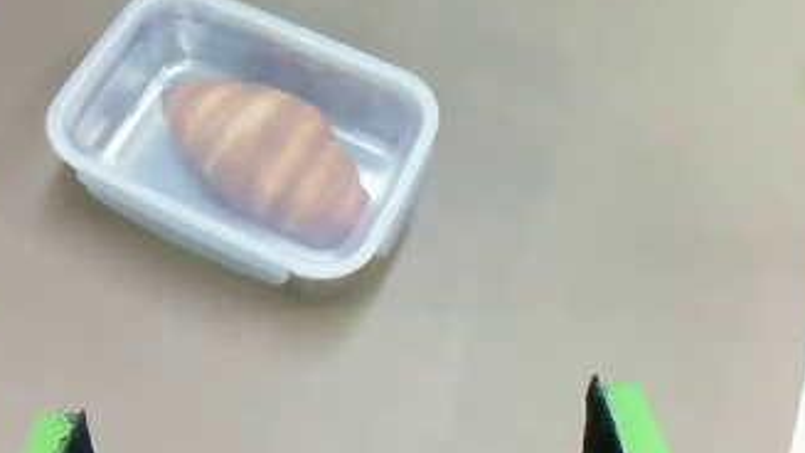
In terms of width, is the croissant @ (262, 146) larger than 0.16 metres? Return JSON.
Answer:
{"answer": false}
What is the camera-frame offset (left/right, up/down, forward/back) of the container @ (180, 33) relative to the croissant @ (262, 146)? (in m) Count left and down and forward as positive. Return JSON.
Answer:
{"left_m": 0.054, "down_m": -0.070, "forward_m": 0.061}
